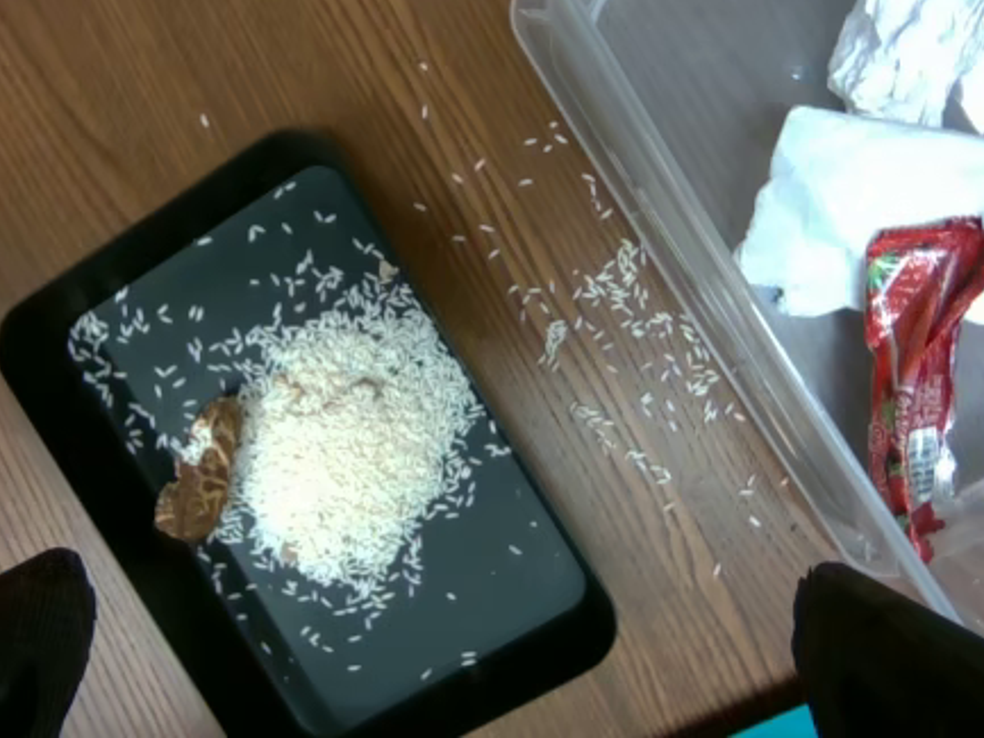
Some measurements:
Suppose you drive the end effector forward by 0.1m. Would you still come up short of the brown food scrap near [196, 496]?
yes
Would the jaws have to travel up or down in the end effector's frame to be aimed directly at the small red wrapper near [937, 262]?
down
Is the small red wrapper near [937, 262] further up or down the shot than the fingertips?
up
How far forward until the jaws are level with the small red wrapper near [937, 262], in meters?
0.207m
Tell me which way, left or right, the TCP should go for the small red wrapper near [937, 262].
right
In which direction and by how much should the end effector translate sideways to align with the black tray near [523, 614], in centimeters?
3.7cm to the right
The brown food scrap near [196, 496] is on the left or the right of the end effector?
left
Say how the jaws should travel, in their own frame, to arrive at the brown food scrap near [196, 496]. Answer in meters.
0.119m to the left, 0.150m down and 0.207m forward
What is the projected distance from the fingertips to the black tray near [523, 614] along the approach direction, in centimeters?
19.2cm
